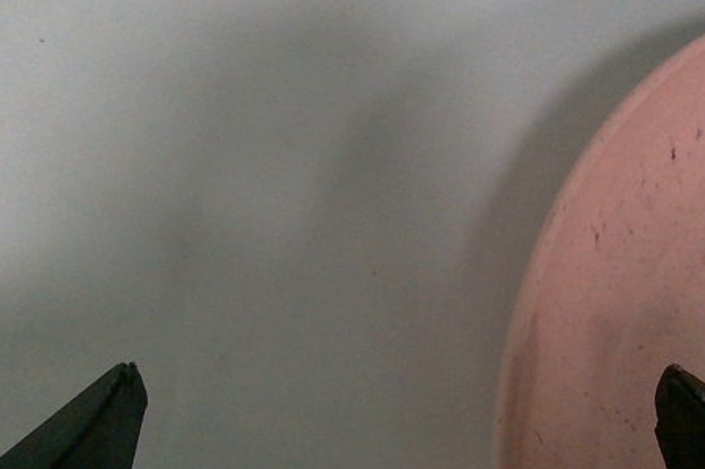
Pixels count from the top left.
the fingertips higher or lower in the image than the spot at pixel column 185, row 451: higher
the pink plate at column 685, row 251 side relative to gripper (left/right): right
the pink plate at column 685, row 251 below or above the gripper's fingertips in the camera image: above
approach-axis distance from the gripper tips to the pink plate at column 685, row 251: 0.041 metres
